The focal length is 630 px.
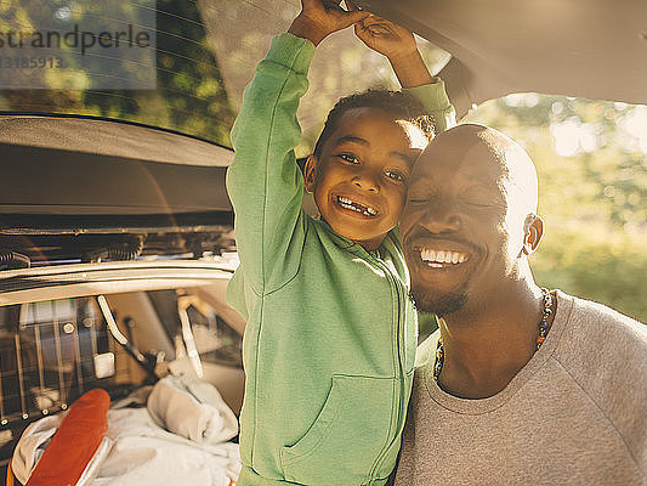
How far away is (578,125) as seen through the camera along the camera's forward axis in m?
5.25

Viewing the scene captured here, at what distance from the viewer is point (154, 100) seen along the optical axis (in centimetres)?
218

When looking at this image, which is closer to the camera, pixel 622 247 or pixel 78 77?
pixel 78 77

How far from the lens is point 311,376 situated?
1.36 meters

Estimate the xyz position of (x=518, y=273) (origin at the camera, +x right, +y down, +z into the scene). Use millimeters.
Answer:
(427, 68, 1358)

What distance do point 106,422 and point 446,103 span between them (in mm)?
1916

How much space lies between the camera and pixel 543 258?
20.1 ft

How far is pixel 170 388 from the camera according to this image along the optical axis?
3.04 m

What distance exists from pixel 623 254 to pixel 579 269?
0.40 meters

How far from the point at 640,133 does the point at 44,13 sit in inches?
161

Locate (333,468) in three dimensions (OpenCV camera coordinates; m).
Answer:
(0.02, 0.50, 1.38)

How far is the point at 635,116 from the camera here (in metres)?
3.49

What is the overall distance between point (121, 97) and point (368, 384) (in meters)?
1.34

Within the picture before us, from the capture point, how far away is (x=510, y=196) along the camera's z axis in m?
1.33

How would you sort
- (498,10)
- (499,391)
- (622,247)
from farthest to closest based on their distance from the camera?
(622,247)
(499,391)
(498,10)

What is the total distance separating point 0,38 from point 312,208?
3.85 feet

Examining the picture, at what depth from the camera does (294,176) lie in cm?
135

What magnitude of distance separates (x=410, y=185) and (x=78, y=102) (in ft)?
4.11

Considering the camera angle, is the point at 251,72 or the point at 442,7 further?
the point at 251,72

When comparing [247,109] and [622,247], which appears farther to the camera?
[622,247]

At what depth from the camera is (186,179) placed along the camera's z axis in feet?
8.48

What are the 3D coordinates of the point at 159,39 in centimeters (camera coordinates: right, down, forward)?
(-50, -62, 192)

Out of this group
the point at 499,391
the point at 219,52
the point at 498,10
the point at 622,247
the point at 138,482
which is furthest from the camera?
the point at 622,247
